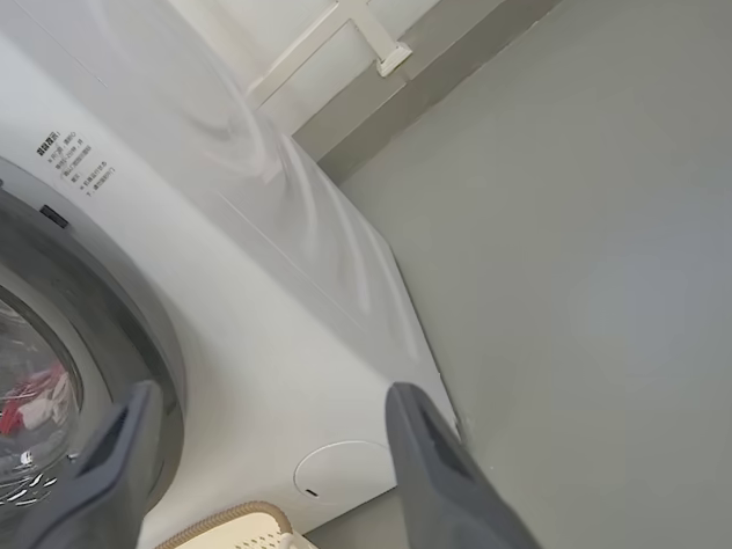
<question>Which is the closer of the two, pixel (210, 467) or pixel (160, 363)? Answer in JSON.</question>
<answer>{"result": "pixel (160, 363)"}</answer>
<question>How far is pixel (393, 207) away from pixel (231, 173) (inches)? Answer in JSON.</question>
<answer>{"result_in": 21.4}</answer>
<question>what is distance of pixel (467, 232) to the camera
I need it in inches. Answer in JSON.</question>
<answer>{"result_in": 31.5}</answer>
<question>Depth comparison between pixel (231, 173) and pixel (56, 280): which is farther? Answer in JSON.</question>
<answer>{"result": "pixel (231, 173)"}</answer>
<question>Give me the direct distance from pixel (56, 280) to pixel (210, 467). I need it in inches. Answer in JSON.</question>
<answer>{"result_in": 10.4}</answer>
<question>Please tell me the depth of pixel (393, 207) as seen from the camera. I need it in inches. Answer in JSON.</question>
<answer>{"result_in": 37.9}</answer>
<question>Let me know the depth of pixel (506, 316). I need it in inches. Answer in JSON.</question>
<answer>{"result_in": 26.0}</answer>
